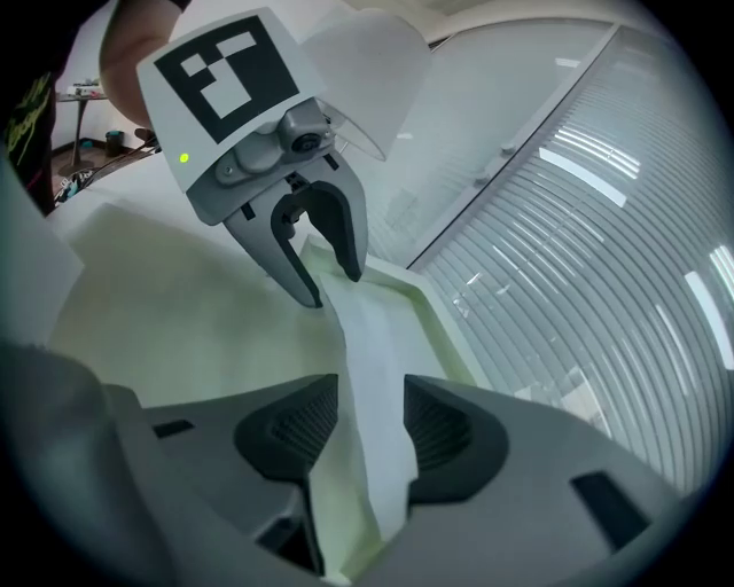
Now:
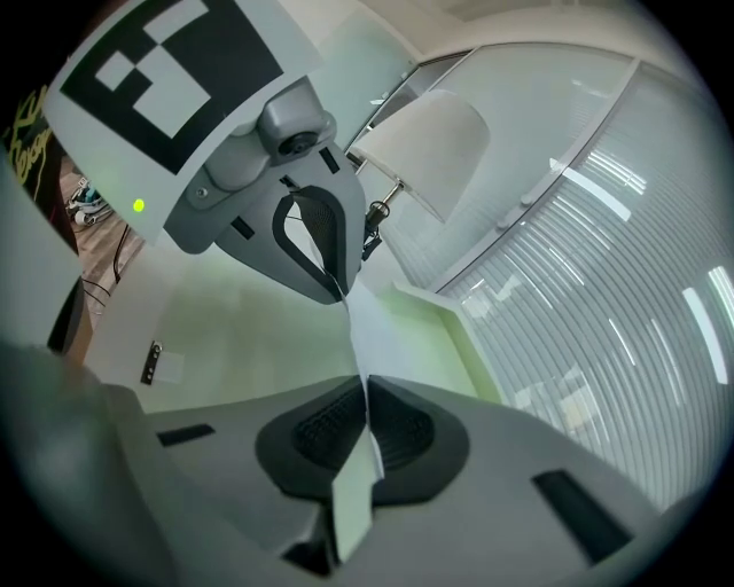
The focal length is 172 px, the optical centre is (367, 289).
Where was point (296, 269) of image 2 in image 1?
moved
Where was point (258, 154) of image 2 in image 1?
on the gripper
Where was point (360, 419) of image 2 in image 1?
on the gripper
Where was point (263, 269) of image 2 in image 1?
moved
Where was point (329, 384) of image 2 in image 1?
on the gripper
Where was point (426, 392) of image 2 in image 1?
on the gripper
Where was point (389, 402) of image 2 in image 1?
on the gripper
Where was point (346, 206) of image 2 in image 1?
moved
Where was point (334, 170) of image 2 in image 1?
on the gripper
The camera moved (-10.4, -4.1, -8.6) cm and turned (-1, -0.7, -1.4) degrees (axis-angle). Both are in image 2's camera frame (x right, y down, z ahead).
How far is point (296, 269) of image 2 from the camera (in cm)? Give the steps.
In image 1: it moved, so can't triangulate
Depth by eye ~ 11.1 cm
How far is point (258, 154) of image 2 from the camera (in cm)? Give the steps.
In image 1: it moves with the camera, so can't triangulate
Depth by eye ~ 6.1 cm
